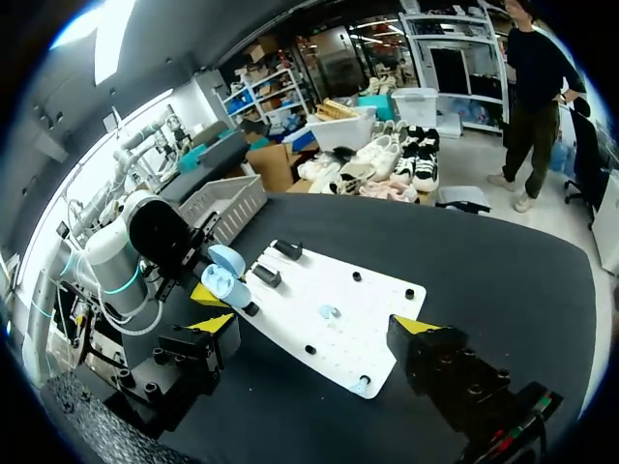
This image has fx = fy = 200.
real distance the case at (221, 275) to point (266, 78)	157 inches.
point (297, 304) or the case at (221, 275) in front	The case at (221, 275).
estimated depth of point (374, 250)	13 inches.
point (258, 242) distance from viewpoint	18 inches.
